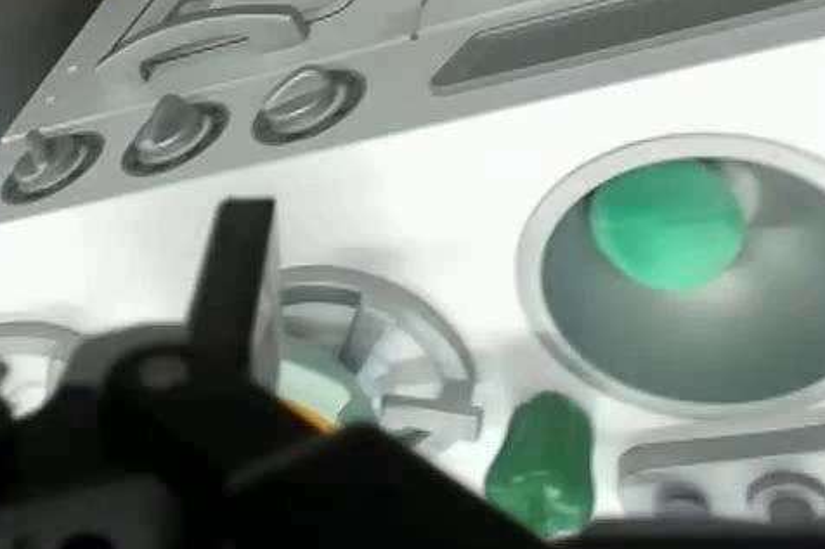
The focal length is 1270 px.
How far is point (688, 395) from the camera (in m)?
0.58
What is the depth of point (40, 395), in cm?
65.7
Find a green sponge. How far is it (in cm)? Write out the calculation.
Position in the image: (659, 210)
Endpoints: (605, 257), (732, 194)
Span in the image = √((732 − 605)² + (257 − 194)²) = 142 px
Real span ≈ 6.1 cm
Distance from the camera = focal length × real span ÷ span in the image = 1270 × 6.1 ÷ 142 = 54.6 cm
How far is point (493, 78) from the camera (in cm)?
54.3
